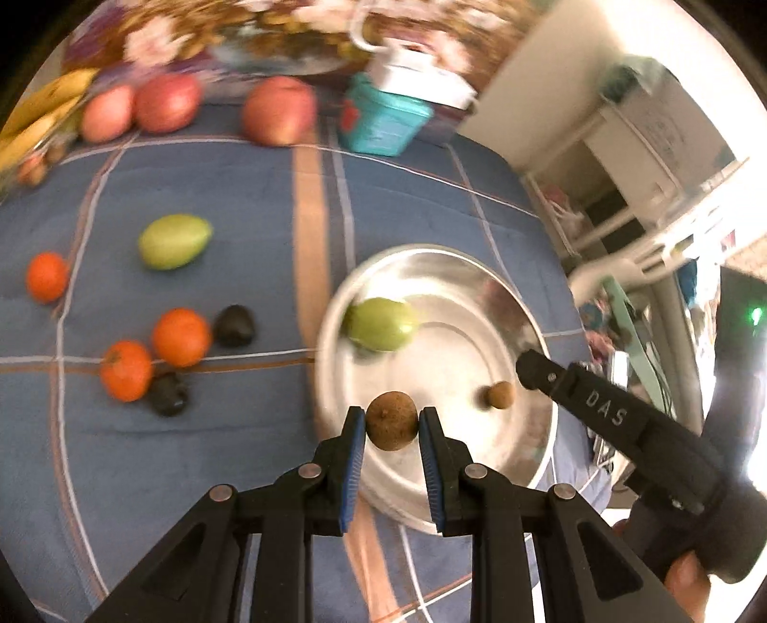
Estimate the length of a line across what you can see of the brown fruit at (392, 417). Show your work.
True size ≈ 2.6 cm
Endpoints: (392, 391), (392, 451)
Apparent size = 451 − 391 = 60 px
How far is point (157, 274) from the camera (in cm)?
15.8
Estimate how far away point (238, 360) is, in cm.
17.2
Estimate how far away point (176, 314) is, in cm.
13.9
